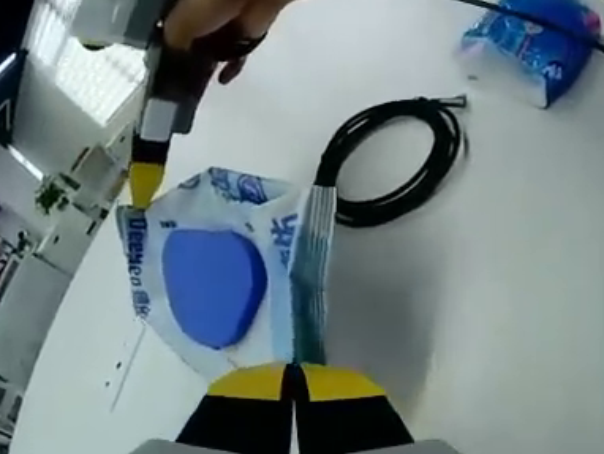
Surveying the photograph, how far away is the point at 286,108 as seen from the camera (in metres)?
0.468

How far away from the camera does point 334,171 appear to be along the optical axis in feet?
0.984

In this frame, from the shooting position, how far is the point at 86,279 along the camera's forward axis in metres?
0.662

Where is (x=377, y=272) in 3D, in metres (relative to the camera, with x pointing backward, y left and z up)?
(-0.216, -0.049, -0.030)

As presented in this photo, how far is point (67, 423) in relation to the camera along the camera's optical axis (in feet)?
1.184

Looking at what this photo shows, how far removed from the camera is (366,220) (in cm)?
24.4

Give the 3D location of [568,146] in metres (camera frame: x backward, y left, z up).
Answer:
(-0.166, -0.177, 0.050)

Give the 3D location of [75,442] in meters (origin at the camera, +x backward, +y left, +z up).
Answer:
(-0.319, 0.318, -0.311)

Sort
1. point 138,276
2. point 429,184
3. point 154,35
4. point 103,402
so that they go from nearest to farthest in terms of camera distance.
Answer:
point 154,35 → point 429,184 → point 138,276 → point 103,402

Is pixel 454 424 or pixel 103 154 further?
pixel 103 154

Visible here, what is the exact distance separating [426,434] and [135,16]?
0.939ft

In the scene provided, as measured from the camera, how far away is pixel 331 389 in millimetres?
89

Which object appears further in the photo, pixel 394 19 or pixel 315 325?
pixel 394 19

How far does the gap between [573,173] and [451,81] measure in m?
0.162

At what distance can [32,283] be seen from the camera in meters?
0.855

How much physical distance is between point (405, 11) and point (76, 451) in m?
0.816

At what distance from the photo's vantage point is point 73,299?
65.5cm

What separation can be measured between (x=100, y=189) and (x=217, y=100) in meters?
2.478

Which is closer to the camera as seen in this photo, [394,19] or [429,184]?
[429,184]

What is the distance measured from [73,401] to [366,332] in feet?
1.595

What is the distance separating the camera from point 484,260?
6.77 inches

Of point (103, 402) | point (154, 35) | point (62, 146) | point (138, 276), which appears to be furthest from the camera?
point (62, 146)

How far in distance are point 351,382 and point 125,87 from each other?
412.0 centimetres
